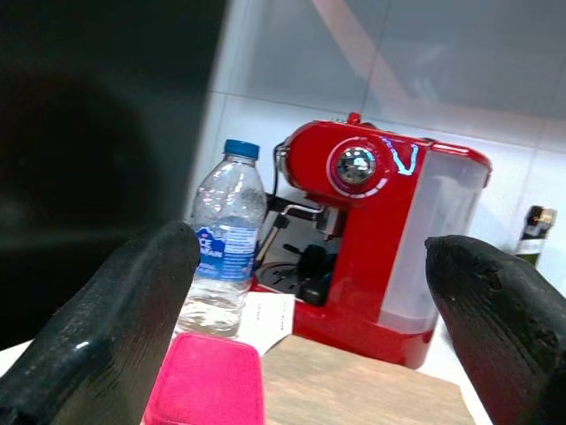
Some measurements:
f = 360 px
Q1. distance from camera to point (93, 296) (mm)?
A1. It's about 61 millimetres away.

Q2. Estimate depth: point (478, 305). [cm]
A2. 7.5 centimetres, roughly.

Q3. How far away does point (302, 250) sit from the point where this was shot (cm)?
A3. Around 64.8 centimetres.

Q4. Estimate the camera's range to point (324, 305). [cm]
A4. 44.5 centimetres or so.

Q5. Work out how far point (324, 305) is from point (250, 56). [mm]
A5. Looks like 519 millimetres.

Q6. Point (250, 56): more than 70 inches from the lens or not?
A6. No

